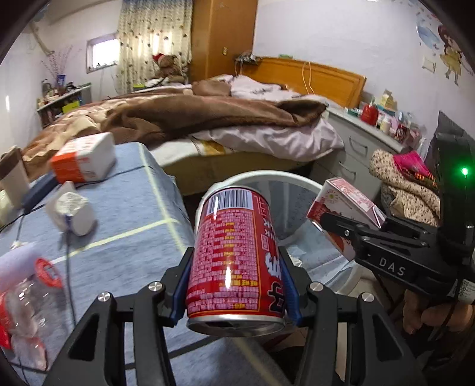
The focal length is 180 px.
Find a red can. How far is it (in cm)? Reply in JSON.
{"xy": [234, 295], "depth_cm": 6.6}
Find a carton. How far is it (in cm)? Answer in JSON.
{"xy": [338, 197], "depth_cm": 14.7}
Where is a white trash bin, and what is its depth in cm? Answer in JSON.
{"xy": [289, 193], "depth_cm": 33.0}
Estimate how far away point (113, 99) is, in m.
1.157
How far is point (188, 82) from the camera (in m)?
2.065
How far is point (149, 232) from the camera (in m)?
0.208
